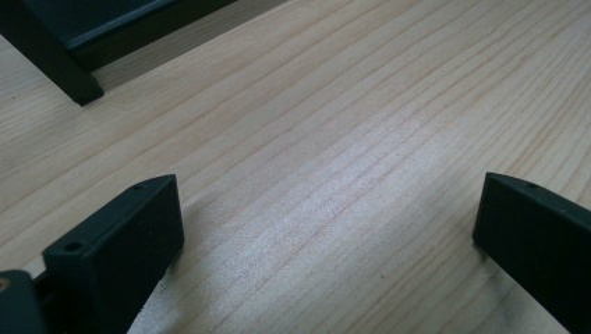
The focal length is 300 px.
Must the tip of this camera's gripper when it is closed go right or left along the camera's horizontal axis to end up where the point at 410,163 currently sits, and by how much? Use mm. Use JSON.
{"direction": "right", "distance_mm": 42}

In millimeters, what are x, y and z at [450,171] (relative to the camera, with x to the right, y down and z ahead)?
(69, 2, 134)

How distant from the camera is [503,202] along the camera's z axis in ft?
0.266

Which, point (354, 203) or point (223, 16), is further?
point (223, 16)

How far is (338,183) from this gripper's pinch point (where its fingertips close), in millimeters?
21

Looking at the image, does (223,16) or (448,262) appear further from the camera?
(223,16)

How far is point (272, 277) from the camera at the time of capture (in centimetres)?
11.5

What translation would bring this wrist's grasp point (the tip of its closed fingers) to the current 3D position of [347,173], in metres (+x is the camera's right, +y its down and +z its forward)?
(0.014, -0.005, 0.021)

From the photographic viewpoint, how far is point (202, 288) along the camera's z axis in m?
0.114

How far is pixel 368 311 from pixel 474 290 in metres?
0.041

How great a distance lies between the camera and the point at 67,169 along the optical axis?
13.8 cm

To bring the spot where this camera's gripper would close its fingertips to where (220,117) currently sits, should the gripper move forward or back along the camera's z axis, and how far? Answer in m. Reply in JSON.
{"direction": "forward", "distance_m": 0.034}

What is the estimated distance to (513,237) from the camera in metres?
0.079

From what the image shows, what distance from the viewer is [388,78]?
15.9 cm

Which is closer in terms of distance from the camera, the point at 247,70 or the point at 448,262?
the point at 448,262

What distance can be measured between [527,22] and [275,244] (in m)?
0.195

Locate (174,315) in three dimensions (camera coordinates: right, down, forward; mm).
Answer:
(-44, 54, 110)

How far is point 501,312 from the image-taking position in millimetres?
107

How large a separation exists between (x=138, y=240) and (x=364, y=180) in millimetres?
93

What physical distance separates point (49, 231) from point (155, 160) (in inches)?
1.98

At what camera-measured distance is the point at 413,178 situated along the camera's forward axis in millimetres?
133

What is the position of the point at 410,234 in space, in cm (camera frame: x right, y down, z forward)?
(4.6, 2.7, 12.2)

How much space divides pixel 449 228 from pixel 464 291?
0.078 feet

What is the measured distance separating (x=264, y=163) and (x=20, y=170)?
113mm

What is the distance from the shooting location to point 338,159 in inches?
5.43
